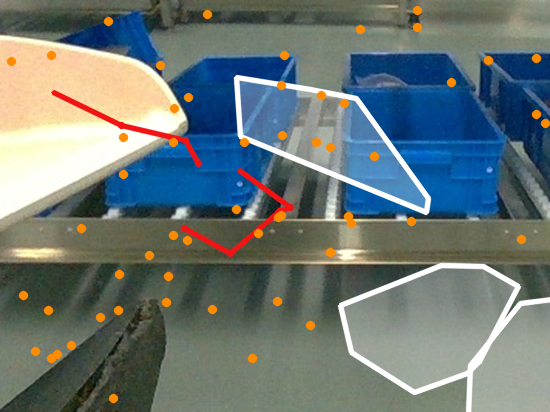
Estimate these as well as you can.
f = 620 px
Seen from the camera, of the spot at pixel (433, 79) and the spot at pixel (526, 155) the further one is the spot at pixel (433, 79).
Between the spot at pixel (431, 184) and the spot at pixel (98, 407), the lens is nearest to the spot at pixel (98, 407).
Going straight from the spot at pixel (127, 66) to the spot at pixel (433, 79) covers 1.75 m.
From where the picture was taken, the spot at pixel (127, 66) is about 0.30 m away.
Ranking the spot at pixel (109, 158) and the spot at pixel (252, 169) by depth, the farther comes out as the spot at pixel (252, 169).
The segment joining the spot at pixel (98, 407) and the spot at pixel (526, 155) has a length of 1.68 m.
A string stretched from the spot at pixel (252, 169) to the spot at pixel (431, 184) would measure 0.38 m.
